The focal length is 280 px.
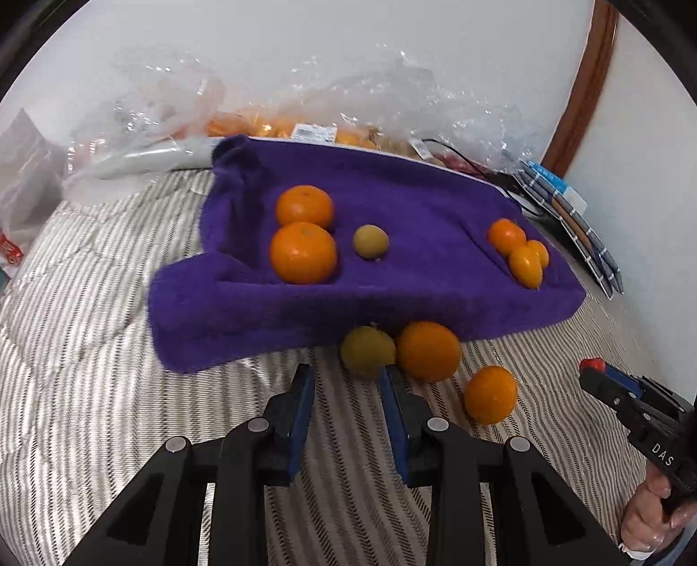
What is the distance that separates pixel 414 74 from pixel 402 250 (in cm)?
37.1

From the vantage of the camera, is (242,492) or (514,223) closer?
(242,492)

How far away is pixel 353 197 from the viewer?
261 mm

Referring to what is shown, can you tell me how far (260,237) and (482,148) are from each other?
0.408 metres

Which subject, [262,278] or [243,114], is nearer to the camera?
[262,278]

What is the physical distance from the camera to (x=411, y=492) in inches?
3.90

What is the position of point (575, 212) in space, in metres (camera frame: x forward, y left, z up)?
(0.336, -0.377, 0.126)

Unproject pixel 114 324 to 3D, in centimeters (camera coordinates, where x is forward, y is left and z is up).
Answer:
(11.8, 13.8, -2.1)

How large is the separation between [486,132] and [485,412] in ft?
1.579

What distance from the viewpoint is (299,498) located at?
0.089 m

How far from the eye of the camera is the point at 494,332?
0.178 meters

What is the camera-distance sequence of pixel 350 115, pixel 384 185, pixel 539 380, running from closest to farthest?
pixel 539 380 → pixel 384 185 → pixel 350 115

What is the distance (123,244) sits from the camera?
160 millimetres

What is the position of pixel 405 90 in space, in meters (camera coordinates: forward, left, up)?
(0.368, -0.092, 0.319)

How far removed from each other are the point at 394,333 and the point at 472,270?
0.408 feet

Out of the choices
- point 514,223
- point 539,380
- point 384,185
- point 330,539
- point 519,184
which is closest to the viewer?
point 330,539

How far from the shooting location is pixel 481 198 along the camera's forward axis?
1.059 ft

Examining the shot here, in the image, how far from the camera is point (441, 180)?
316mm

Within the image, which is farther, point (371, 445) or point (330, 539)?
point (371, 445)

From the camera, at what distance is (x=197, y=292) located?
10.6 centimetres

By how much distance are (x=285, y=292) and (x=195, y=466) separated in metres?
0.080

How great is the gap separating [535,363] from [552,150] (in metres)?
0.689

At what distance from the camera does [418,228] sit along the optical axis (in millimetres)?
250
